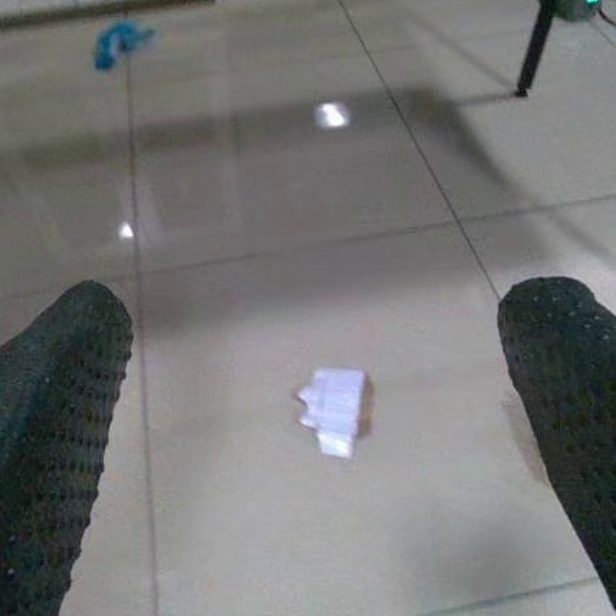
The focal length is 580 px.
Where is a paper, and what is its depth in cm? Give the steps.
Position in the image: (334, 410)
Edges: (322, 453), (336, 369)
Span in the image = √((336 − 322)² + (453 − 369)²) = 85 px
Actual span ≈ 11.4 cm
Distance = focal length × actual span / span in the image = 580 × 11.4 / 85 = 77.8 cm
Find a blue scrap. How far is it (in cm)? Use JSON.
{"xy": [115, 42], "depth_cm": 132.0}
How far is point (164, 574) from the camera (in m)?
0.67
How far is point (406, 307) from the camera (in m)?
0.87
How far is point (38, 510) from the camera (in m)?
0.07
